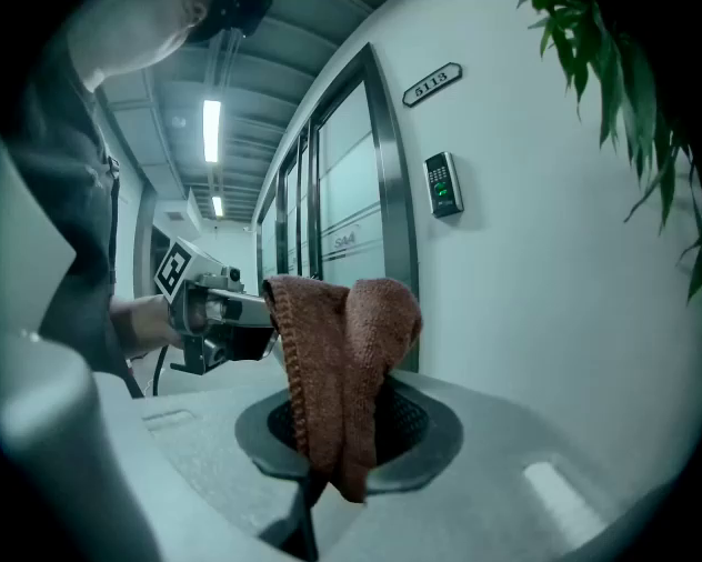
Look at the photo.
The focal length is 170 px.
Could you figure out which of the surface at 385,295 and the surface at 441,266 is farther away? surface at 441,266
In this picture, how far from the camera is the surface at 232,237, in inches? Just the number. 160.4
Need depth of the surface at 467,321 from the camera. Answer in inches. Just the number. 15.3
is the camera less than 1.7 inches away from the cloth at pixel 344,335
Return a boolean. False
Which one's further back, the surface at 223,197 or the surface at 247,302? surface at 223,197
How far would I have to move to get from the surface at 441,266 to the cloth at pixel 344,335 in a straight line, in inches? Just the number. 18.1
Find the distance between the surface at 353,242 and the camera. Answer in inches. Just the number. 34.8
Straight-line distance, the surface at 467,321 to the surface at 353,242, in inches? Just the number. 25.8
